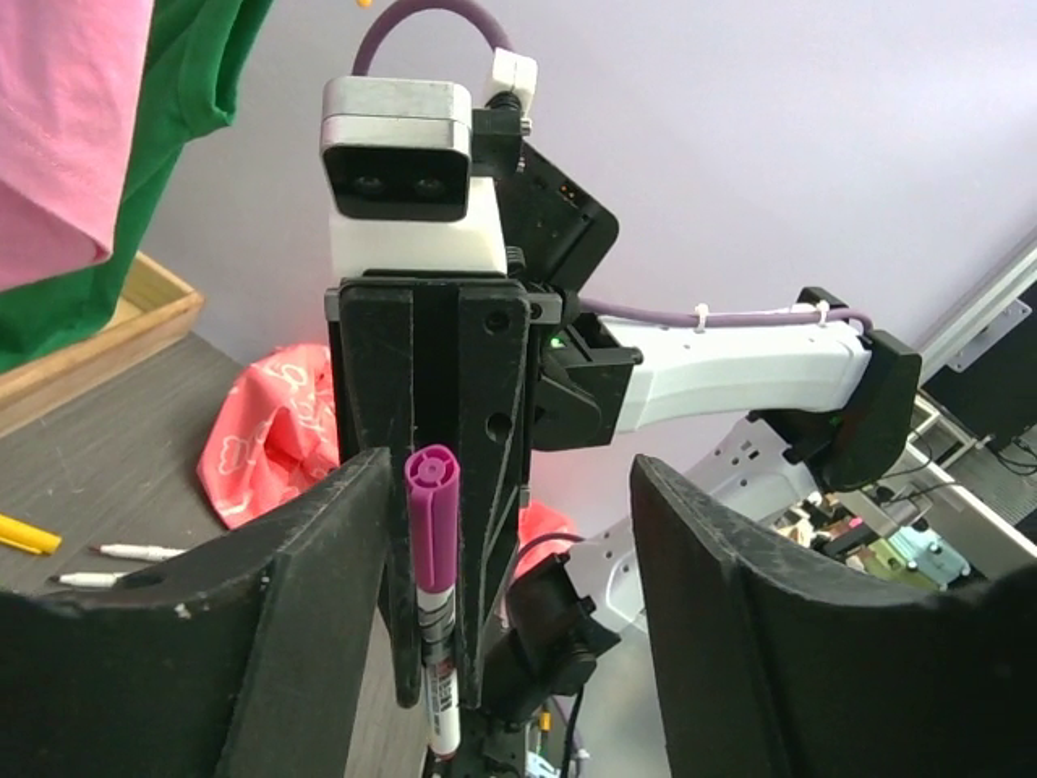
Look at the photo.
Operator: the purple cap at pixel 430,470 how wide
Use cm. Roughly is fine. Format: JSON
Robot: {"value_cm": 1}
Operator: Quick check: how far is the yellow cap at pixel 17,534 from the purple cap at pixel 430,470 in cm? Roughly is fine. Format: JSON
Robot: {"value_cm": 39}
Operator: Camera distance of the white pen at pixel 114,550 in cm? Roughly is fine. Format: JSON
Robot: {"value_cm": 43}
